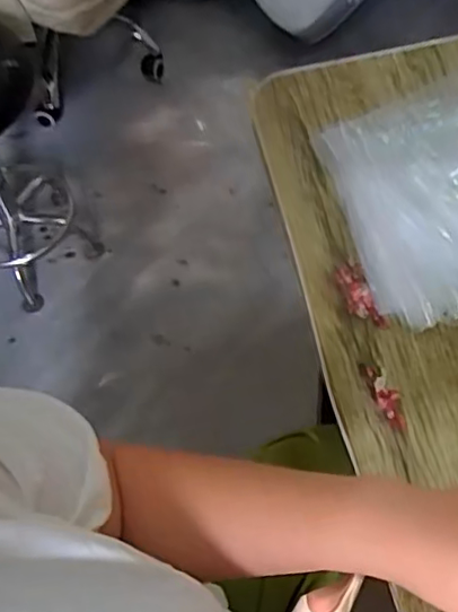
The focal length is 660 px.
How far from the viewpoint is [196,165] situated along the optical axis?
70.76 inches

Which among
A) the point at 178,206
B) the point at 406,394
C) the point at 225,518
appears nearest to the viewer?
the point at 225,518

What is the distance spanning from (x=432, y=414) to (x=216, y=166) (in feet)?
4.411

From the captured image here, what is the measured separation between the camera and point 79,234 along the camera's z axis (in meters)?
1.711

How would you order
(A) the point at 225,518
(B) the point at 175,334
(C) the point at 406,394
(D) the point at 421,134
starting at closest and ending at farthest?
1. (A) the point at 225,518
2. (C) the point at 406,394
3. (D) the point at 421,134
4. (B) the point at 175,334

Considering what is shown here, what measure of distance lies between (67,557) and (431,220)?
45.6 centimetres

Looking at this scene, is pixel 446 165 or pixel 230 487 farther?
pixel 446 165

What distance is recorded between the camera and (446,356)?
0.549 meters

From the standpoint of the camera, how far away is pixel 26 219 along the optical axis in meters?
1.688

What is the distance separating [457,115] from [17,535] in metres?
0.599

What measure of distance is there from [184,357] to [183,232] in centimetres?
36.4

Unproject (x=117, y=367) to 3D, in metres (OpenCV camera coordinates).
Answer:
(-0.253, 0.147, 1.521)

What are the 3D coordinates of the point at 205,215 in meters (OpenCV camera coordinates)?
(-0.055, -0.207, 1.711)

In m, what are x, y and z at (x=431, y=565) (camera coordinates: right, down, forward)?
(0.096, 0.122, 0.291)

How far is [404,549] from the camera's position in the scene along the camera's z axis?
302mm

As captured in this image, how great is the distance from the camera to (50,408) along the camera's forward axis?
38.7 centimetres

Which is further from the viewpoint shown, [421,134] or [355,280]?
[421,134]

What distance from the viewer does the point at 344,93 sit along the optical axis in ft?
2.447

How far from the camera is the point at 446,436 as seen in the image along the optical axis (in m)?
0.514

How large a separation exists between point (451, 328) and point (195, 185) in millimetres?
1277

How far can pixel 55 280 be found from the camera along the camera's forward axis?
1.677m

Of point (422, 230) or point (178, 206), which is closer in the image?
point (422, 230)

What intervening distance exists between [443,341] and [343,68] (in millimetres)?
336
